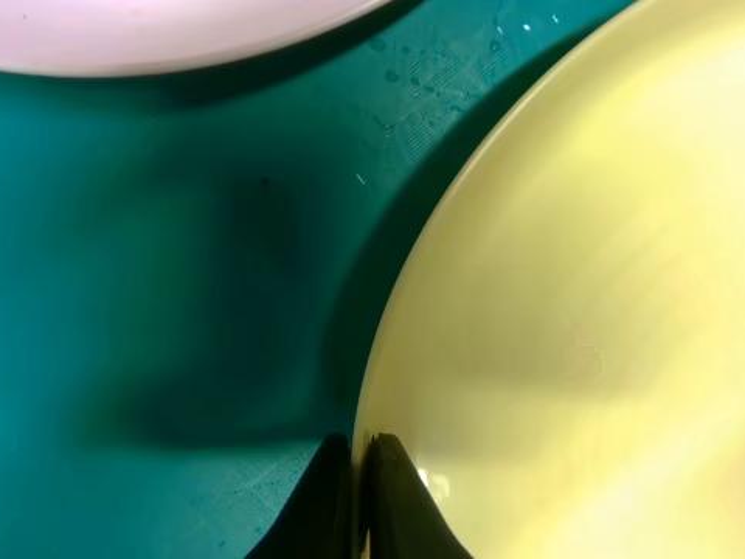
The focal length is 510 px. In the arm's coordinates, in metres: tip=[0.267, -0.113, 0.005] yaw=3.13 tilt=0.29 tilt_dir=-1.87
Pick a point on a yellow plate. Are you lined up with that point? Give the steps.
Yellow plate: pixel (638, 311)
Going straight down, the gripper lands at: (353, 435)
Error right in the image ≈ 0.060 m
Error up in the image ≈ 0.026 m
Image right, in the arm's axes = (cos(yaw), sin(yaw)) = (cos(3.13), sin(3.13)) = (-1.000, 0.012)
Image up, in the arm's axes = (-sin(yaw), cos(yaw)) = (-0.012, -1.000)
Move = error right * image right + error up * image up = 0.060 * (-1.000, 0.012) + 0.026 * (-0.012, -1.000) = (-0.060, -0.025) m
Goal = tip + move = (0.267, -0.113) + (-0.060, -0.025) = (0.207, -0.138) m
Length of the move = sqrt((-0.060)^2 + (-0.025)^2) = 0.065 m
Lined up (within 0.02 m)? 0.065 >= 0.02, so no
